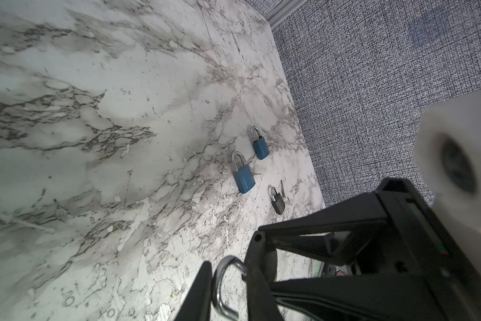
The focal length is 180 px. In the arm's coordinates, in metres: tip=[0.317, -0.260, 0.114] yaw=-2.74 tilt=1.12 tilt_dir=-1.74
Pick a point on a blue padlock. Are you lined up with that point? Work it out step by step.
Blue padlock: pixel (243, 178)
Where the gripper would land if it went straight down: (224, 272)
Offset right in the image ≈ 0.141 m
Offset up in the image ≈ 0.105 m
Image right, in the arm's axes = (cos(yaw), sin(yaw)) = (cos(-2.74), sin(-2.74)) = (-0.920, -0.391)
Image up, in the arm's axes = (-sin(yaw), cos(yaw)) = (0.391, -0.920)
Move = offset right × image right + offset up × image up = 0.141 × (-0.920, -0.391) + 0.105 × (0.391, -0.920) = (-0.089, -0.152) m
New position = tip + move = (0.317, -0.260) + (-0.089, -0.152) = (0.228, -0.412) m
Distance to move = √((-0.089)² + (-0.152)²) = 0.176 m
Lined up (within 0.02 m)? 0.176 ≥ 0.02, so no
